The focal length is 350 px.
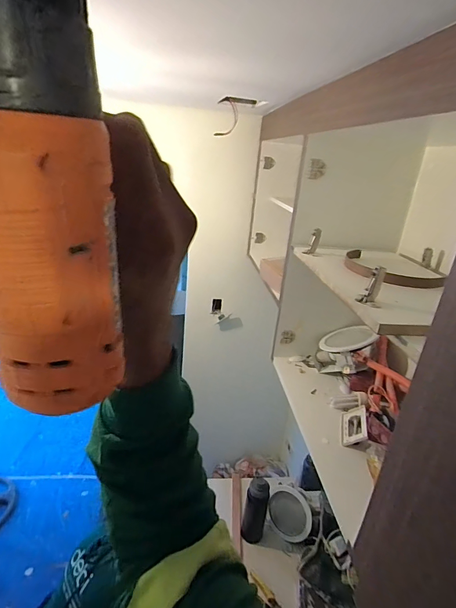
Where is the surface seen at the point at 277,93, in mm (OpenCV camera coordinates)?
(168, -714, 1188)

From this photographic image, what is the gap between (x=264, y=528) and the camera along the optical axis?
124.9cm

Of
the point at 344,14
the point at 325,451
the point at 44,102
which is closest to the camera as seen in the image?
the point at 44,102

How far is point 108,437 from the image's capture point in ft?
0.858

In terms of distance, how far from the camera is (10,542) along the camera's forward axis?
2018 millimetres

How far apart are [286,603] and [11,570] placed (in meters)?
1.665

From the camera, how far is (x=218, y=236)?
1.906m

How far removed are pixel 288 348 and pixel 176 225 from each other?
1.091 metres

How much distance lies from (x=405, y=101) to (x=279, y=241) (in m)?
1.162

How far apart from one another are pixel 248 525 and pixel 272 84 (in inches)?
60.44

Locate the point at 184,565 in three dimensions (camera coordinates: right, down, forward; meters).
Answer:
(-0.035, 0.210, 0.281)

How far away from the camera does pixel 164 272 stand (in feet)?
0.602

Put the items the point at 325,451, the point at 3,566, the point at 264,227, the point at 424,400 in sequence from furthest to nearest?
1. the point at 3,566
2. the point at 264,227
3. the point at 325,451
4. the point at 424,400

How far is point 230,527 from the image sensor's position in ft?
4.225

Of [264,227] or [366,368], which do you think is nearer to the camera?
[366,368]

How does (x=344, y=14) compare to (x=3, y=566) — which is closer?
(x=344, y=14)

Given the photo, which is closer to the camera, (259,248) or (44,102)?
(44,102)

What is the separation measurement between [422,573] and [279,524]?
37.09 inches

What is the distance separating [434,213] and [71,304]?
3.507ft

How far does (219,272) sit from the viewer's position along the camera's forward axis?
2083 millimetres

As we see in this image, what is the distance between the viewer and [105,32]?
44.90 inches

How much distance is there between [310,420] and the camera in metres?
0.938

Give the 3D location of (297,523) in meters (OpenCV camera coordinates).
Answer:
(0.240, 0.755, 1.203)
